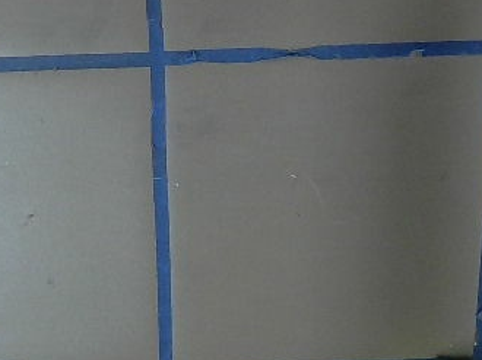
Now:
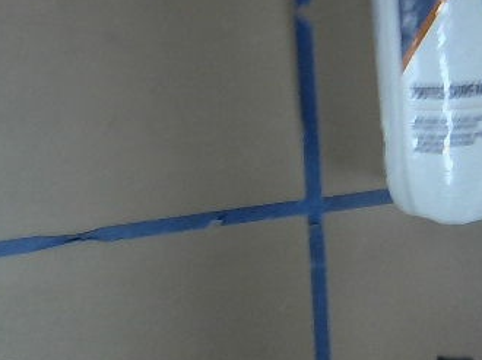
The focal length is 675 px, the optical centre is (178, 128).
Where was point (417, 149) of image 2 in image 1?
out of view
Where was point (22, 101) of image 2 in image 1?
out of view
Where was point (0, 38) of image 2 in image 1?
out of view
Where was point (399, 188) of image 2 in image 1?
out of view
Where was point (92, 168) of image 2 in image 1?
out of view
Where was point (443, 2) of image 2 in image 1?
out of view
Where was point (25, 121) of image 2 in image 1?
out of view
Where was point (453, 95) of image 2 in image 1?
out of view
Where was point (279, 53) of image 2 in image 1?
out of view
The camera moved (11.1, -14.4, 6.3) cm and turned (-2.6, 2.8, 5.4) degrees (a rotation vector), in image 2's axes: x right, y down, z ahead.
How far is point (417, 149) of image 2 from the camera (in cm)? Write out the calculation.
In image 1: out of view, so can't triangulate
Estimated depth ≈ 34.3 cm
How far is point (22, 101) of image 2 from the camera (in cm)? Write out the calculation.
In image 1: out of view, so can't triangulate
Estimated depth ≈ 37.9 cm
